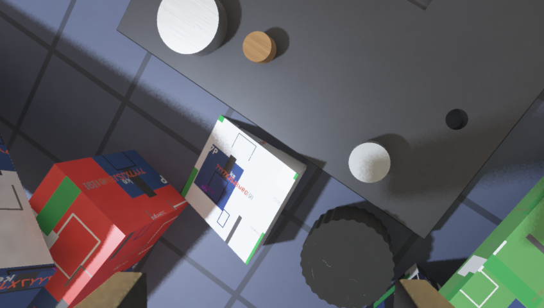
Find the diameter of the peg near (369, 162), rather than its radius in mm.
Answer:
17 mm.
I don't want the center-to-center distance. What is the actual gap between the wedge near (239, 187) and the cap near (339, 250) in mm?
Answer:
17 mm.
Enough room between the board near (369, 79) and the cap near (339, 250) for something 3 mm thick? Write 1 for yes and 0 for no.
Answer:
1
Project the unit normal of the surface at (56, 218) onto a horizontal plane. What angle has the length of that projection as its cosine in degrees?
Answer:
90°.
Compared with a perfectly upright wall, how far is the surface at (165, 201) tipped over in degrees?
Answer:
0°.
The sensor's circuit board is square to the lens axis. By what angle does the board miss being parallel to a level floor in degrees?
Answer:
16°.
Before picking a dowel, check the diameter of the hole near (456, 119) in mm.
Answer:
9 mm.
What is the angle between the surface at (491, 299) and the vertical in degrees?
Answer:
73°.
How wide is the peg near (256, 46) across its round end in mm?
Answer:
13 mm.
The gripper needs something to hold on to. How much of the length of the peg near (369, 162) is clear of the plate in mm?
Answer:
12 mm.
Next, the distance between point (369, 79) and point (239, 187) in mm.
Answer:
78 mm.
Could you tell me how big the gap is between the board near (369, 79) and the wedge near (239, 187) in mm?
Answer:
4 mm.
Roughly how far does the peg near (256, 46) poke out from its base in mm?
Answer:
9 mm.
